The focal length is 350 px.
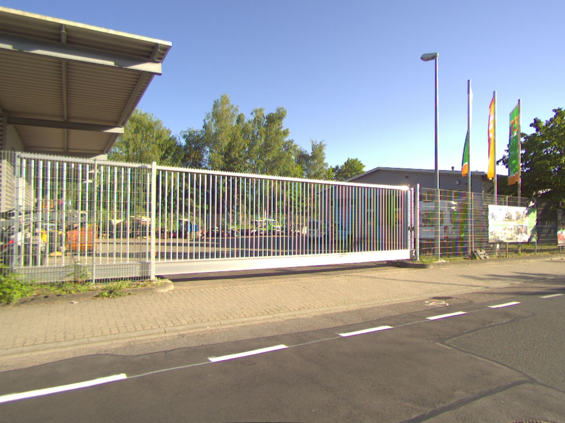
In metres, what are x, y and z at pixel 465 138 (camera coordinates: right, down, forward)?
(7.45, -2.87, 14.54)

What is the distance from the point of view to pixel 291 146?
60079 millimetres

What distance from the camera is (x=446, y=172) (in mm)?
24350

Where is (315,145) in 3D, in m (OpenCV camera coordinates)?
(6.27, -12.06, 66.70)

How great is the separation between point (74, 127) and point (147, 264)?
12825mm

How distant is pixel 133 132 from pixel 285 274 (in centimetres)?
4314

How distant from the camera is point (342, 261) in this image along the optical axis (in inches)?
488

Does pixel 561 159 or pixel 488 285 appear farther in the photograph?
pixel 561 159

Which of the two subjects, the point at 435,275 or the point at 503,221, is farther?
the point at 503,221

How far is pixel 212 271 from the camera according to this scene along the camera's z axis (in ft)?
30.7

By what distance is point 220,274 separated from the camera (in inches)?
344

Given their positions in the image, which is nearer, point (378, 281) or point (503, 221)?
point (378, 281)

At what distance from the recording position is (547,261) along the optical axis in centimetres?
1385

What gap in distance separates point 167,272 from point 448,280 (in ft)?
24.7

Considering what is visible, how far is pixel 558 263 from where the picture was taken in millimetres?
13433

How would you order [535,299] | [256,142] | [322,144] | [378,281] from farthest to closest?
[322,144] → [256,142] → [378,281] → [535,299]

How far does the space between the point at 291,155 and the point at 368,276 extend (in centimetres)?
6031

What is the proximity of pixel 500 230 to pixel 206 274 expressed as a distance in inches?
502

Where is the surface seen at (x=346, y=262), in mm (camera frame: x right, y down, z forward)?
(2170, 1677, 11949)

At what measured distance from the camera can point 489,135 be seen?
52.5 feet

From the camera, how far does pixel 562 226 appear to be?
18206mm

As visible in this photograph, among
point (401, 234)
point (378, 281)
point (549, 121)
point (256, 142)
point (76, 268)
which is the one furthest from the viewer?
point (256, 142)

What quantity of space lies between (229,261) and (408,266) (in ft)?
18.6
